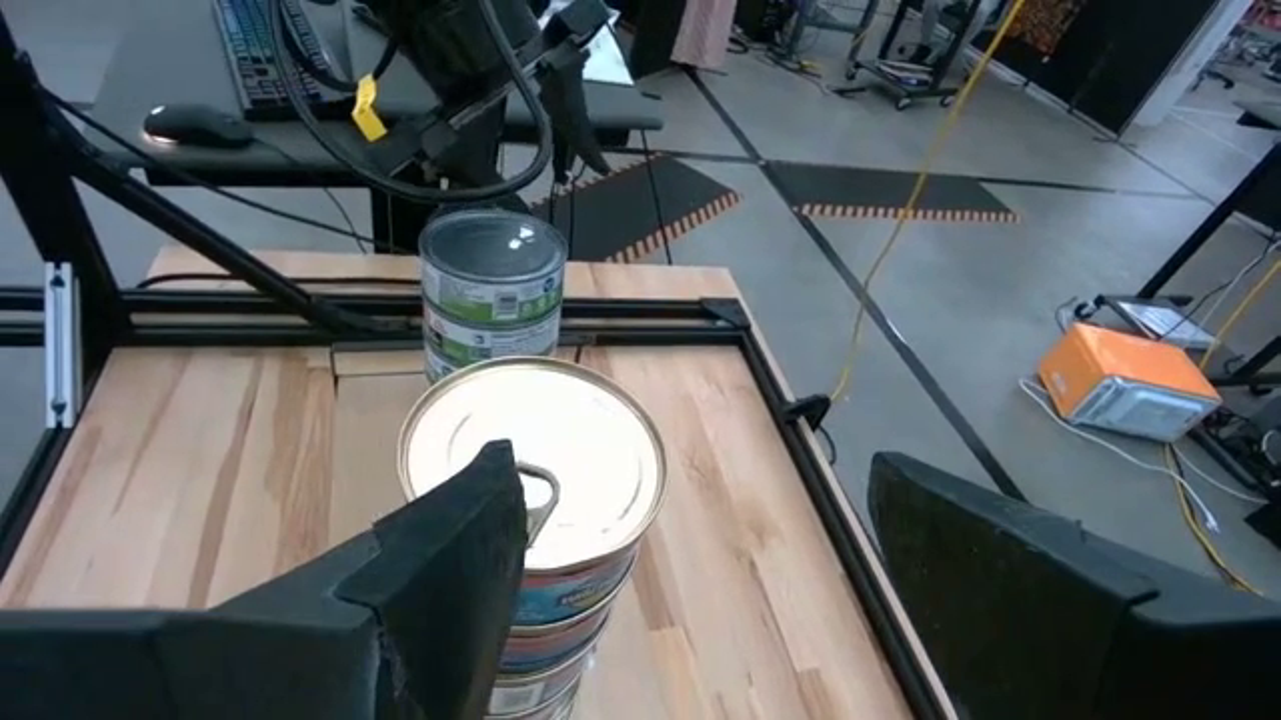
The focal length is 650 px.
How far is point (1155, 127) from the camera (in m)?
5.52
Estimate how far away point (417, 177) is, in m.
0.43
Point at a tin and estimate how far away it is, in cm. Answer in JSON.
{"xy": [541, 403], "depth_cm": 22.5}
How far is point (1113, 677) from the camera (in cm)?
5.9
